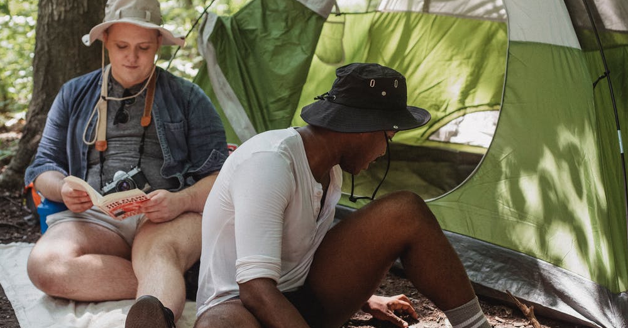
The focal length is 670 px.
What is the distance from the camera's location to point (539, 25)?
8.80 feet

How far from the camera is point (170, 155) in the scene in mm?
2580

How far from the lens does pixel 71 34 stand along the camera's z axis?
3.78 meters

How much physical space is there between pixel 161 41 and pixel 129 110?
30 centimetres

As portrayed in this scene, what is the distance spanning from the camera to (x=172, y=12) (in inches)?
277

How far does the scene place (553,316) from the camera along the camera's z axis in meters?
2.57

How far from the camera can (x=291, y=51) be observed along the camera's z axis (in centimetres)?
358

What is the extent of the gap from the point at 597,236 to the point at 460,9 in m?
2.27

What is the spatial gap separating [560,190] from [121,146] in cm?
170

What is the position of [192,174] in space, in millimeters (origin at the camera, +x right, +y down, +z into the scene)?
(-473, 40, 2593)

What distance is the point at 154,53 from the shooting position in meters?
2.61

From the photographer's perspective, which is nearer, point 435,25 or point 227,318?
point 227,318

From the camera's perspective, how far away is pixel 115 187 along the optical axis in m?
2.52

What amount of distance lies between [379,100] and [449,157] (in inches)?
99.0

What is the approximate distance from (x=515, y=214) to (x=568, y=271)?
301 millimetres

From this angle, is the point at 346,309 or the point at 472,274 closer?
the point at 346,309

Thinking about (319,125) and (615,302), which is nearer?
(319,125)

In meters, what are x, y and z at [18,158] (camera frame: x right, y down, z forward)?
(-1.76, -0.04, 3.98)

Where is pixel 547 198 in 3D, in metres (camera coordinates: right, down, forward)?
(0.90, 0.13, 2.58)

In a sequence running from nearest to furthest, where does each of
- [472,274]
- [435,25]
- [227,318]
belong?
[227,318] < [472,274] < [435,25]

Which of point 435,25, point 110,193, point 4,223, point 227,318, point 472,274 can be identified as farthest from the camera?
point 435,25

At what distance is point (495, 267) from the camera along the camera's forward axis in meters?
2.71

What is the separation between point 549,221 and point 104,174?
5.66ft
